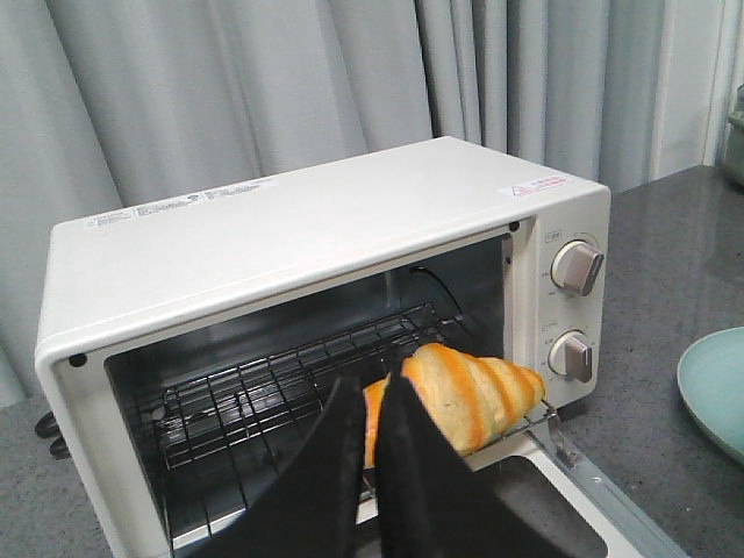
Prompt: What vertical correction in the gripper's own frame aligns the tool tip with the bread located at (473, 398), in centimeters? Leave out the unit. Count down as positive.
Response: 12.5

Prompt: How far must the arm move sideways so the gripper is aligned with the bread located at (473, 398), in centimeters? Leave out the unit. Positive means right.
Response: 6.2

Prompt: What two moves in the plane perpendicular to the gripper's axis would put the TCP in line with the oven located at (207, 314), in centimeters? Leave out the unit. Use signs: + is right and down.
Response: -8.2, 6.0

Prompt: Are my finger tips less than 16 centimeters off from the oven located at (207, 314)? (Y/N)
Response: N

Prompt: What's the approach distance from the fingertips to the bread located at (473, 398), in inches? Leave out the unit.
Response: 7.4

